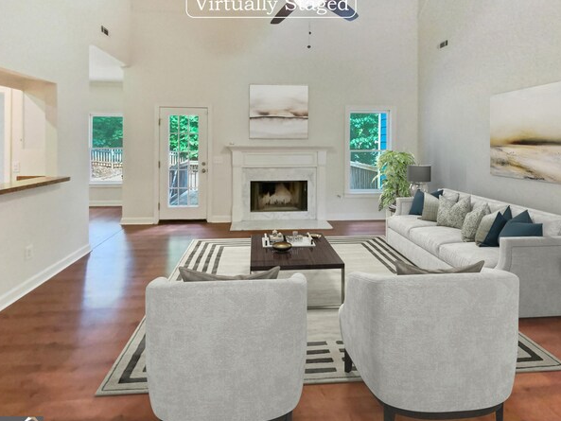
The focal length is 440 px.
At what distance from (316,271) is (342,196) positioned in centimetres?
365

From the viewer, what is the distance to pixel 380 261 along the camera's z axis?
5.11 m

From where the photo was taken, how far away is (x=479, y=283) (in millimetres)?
1813

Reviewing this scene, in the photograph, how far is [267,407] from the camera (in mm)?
1814

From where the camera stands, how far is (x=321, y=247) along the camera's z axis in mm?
4173

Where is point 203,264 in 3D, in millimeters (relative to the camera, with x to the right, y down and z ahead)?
(-870, 612, 5029)

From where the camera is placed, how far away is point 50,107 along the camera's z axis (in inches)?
187

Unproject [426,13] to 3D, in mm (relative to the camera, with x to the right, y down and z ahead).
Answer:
(2469, -3335, 7544)

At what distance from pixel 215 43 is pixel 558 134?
556 centimetres

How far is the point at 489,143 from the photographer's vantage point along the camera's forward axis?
5583 mm

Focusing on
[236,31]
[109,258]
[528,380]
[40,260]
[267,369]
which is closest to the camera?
[267,369]

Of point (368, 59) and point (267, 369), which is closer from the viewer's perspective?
point (267, 369)

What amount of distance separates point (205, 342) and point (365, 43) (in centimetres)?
732

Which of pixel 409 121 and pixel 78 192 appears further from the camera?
pixel 409 121

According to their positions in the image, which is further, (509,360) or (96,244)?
(96,244)

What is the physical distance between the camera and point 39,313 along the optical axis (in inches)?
139

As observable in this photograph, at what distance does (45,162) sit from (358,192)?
5.23 metres

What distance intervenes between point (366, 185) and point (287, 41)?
296 cm

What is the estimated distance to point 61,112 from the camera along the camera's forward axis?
4.87 metres

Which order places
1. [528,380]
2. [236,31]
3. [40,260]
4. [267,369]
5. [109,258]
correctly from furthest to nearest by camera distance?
[236,31] > [109,258] > [40,260] > [528,380] > [267,369]

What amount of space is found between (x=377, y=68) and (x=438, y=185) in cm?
240

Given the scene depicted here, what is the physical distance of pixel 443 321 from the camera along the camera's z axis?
1.82m

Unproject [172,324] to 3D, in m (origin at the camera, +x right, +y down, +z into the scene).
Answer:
(-0.42, 0.44, 1.71)
